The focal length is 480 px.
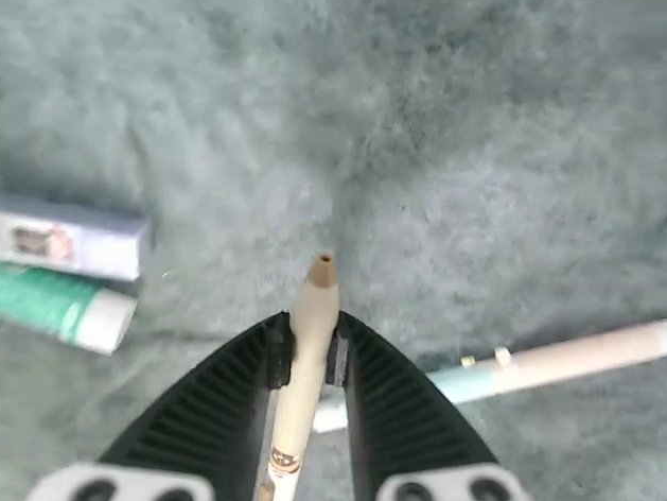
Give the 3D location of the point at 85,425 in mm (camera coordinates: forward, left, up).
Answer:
(194, 99, -70)

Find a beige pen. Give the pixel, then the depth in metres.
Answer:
[310,303], 0.119 metres

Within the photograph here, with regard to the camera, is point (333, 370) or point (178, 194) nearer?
point (333, 370)

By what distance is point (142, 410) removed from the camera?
0.191 metres

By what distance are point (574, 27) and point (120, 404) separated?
201mm

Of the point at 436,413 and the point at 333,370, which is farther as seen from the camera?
the point at 333,370

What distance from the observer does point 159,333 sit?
17.5cm

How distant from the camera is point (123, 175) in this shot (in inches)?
5.84

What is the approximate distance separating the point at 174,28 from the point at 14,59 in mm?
46

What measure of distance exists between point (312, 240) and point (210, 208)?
0.111 feet

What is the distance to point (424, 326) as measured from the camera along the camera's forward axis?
0.172 meters

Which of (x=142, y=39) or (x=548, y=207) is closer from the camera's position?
(x=142, y=39)

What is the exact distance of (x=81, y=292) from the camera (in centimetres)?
16.2

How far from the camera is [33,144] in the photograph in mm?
144

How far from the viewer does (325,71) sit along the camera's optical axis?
135 mm

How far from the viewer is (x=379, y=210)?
15.3cm

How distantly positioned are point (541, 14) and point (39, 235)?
156mm

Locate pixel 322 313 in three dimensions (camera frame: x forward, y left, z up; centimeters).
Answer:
(12.0, 0.3, -1.6)
